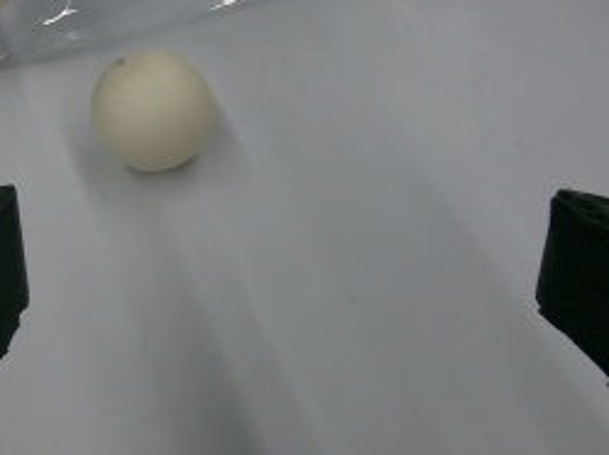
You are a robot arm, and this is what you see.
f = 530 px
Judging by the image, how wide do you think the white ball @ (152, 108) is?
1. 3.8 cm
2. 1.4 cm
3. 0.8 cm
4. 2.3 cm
1
